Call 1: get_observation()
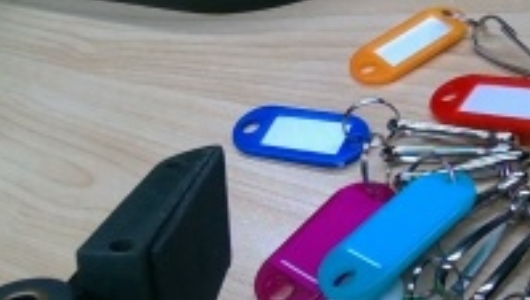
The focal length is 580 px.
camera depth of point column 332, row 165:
0.175 metres.
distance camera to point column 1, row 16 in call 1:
0.309 metres.
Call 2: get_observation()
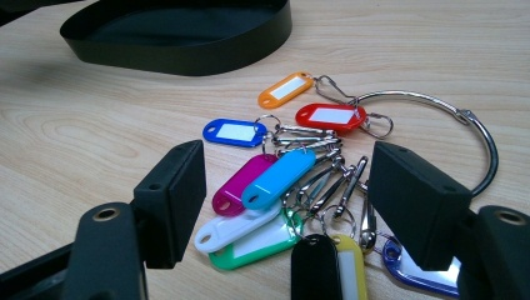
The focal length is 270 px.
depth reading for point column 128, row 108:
0.234 metres.
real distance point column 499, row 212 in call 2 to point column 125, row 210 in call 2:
0.089 metres.
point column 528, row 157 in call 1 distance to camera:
0.148 metres.
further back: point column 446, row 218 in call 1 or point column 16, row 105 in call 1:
Point column 16, row 105 in call 1.
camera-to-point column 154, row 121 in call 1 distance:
0.216 metres.
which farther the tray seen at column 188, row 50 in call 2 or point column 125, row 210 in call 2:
The tray seen at column 188, row 50 in call 2.
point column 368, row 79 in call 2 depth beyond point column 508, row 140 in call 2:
0.057 metres.
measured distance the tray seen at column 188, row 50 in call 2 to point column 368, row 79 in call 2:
0.148 metres.
